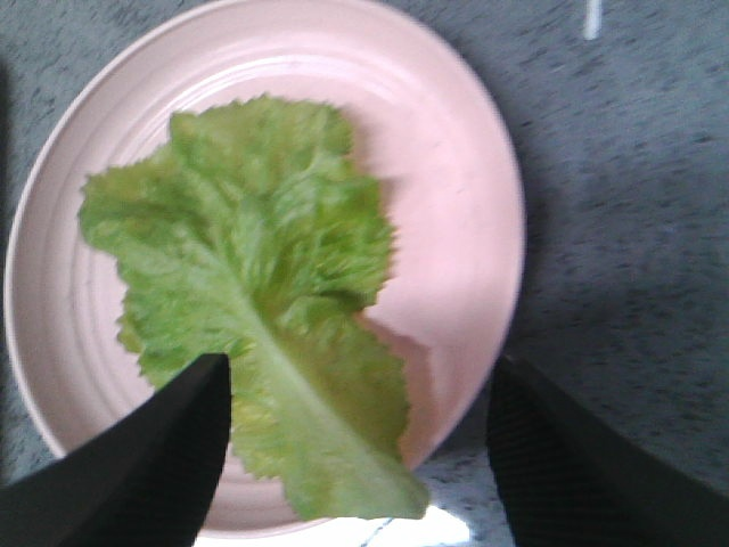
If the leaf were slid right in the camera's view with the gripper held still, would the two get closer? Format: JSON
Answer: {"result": "yes"}
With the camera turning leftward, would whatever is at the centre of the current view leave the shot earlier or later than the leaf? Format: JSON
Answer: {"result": "earlier"}
